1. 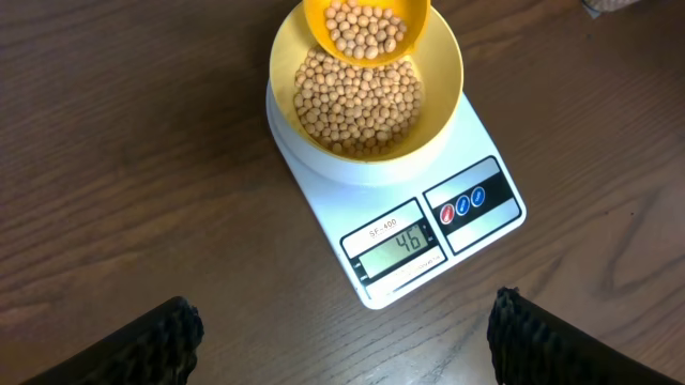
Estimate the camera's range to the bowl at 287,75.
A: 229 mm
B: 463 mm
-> A: 229 mm
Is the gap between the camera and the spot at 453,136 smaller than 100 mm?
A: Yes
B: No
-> B: No
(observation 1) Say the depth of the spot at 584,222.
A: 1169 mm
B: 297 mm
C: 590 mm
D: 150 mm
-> B: 297 mm
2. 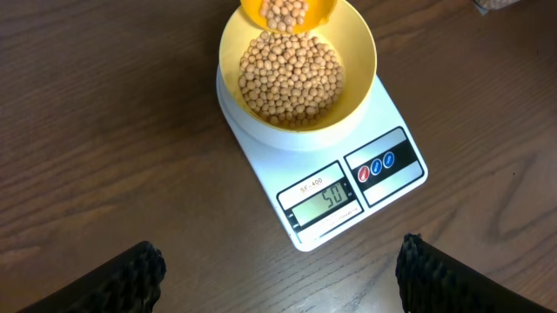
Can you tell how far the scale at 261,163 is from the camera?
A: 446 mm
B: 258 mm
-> B: 258 mm
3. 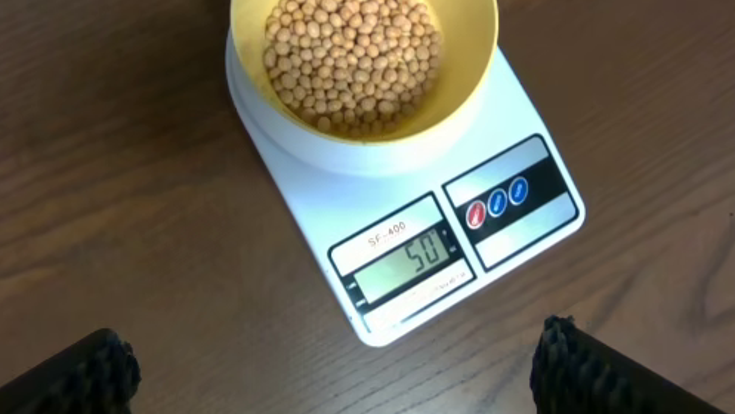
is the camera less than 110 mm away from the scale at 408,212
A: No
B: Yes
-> A: No
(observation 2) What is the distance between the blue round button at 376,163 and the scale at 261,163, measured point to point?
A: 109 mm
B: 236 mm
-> A: 109 mm
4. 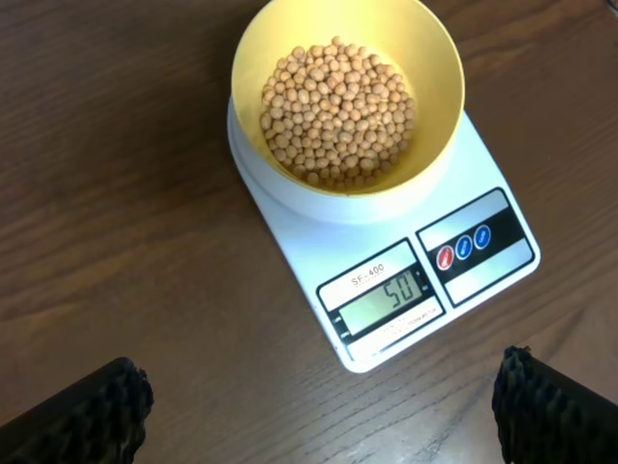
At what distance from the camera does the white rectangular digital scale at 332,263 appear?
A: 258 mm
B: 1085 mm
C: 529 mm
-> A: 258 mm
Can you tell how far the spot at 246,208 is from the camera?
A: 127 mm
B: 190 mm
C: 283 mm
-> C: 283 mm
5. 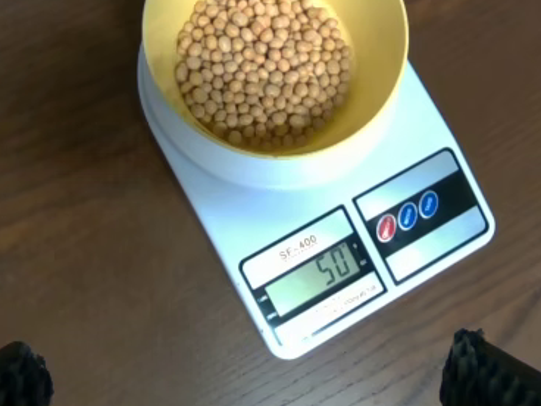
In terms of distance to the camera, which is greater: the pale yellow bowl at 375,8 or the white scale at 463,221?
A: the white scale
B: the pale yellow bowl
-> A: the white scale
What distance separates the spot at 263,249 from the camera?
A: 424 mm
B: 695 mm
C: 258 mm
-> C: 258 mm
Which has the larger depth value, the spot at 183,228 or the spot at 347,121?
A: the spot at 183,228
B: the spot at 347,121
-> A: the spot at 183,228
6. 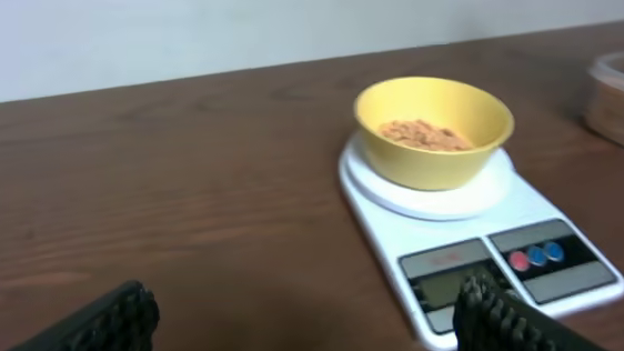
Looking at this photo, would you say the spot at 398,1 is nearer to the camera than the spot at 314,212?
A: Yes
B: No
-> B: No
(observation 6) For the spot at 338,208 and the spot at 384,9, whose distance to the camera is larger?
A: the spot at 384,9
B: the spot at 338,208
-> A: the spot at 384,9
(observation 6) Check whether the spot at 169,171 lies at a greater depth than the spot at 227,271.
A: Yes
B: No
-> A: Yes
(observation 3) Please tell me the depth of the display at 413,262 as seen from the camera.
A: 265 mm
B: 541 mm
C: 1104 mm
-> A: 265 mm
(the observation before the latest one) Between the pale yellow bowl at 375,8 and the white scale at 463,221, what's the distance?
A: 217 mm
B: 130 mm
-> B: 130 mm
